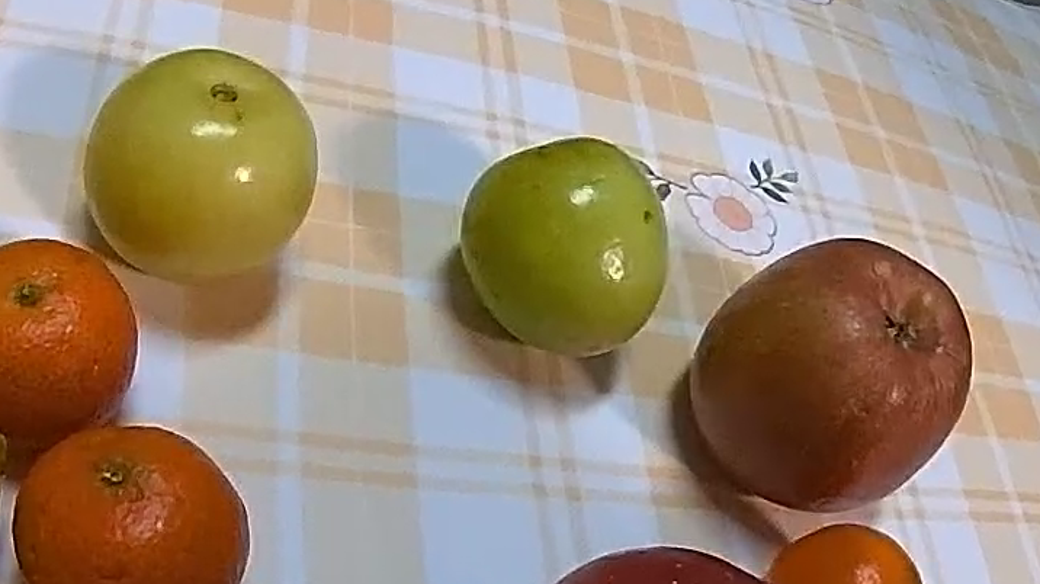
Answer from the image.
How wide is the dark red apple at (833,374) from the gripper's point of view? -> Roughly 6.6 centimeters.
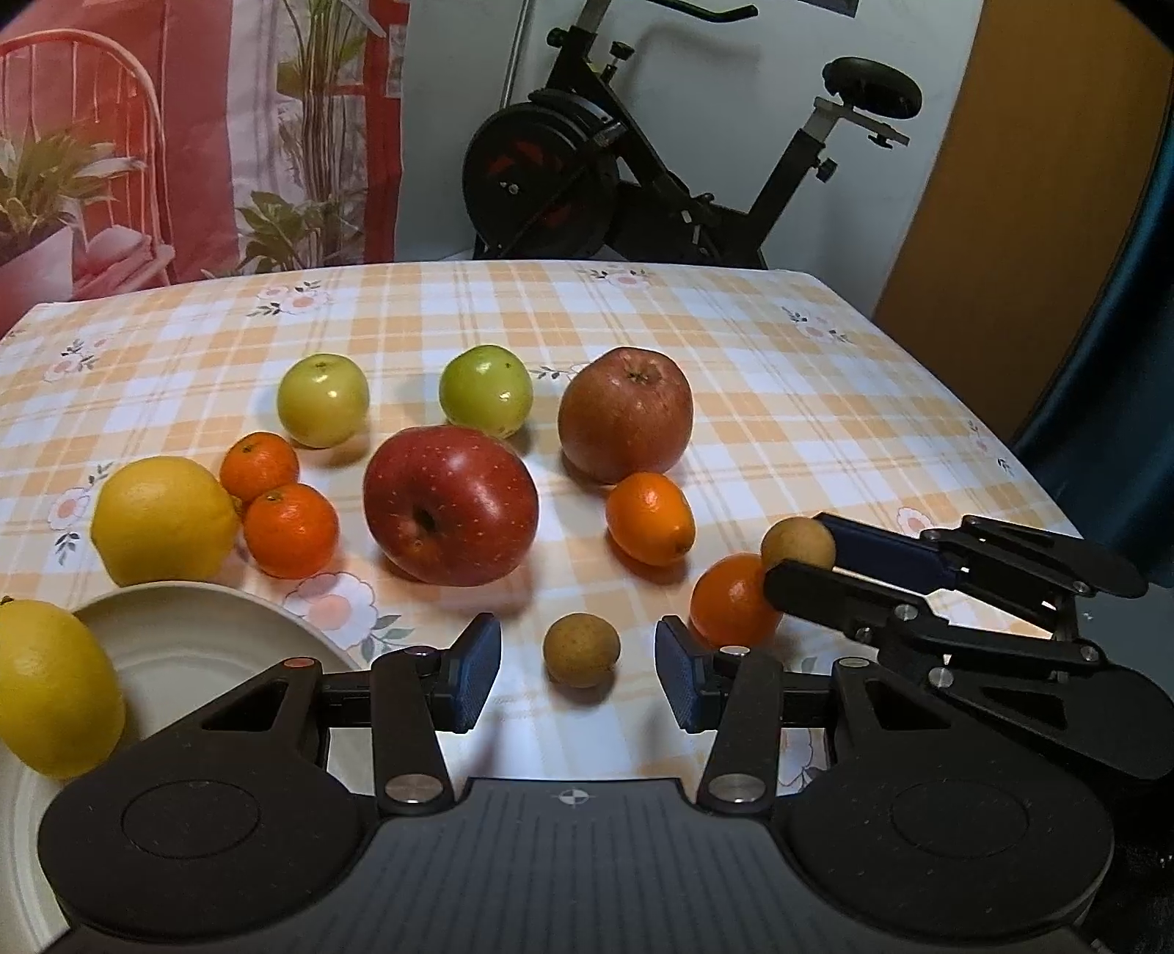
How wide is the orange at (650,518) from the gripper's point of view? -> Roughly 3.4 centimeters.
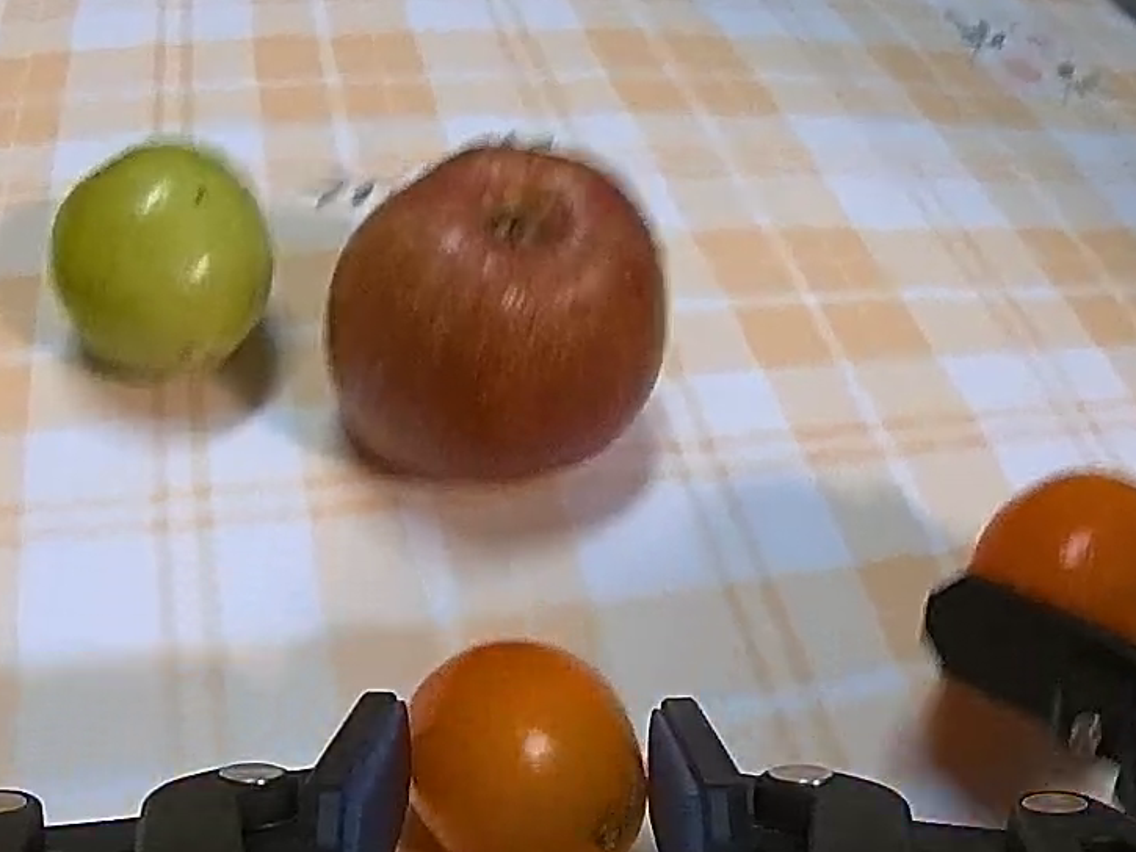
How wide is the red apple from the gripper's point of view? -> Roughly 6.1 centimeters.
